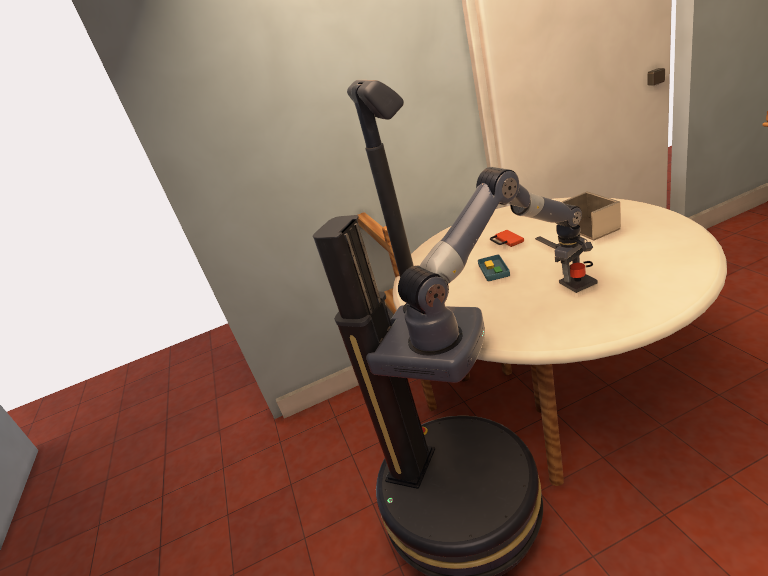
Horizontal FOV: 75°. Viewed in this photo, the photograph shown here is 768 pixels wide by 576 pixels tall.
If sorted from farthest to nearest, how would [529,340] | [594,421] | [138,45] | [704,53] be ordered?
[704,53]
[594,421]
[138,45]
[529,340]

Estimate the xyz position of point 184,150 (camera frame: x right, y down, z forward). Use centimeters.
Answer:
(-81.4, -56.1, 203.4)

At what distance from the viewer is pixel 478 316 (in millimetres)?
1516

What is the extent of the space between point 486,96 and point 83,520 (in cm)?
279.7

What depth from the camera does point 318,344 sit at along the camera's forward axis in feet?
8.546

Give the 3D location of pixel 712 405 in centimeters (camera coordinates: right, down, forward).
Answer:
(136.5, 48.8, 207.0)

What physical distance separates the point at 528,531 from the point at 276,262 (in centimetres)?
152.5

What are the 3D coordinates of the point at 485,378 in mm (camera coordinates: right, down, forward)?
(520, 463, 2551)

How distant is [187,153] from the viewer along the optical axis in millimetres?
2042

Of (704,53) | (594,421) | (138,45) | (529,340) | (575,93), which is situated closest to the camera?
(529,340)

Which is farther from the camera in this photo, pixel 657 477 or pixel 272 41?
pixel 272 41

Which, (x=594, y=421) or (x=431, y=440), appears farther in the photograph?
(x=594, y=421)

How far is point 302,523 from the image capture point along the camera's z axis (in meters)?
2.074

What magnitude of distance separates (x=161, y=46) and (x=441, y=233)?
1375 millimetres

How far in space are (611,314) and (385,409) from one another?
768 mm

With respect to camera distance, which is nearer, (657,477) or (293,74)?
(657,477)

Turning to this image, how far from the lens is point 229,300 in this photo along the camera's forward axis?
2.345 metres

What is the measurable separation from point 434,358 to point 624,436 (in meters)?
1.147

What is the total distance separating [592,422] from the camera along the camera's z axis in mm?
2148

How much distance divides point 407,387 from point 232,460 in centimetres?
126.7

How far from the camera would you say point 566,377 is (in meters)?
2.415

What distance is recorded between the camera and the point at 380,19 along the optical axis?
2101 mm

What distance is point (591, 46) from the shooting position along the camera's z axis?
7.875ft
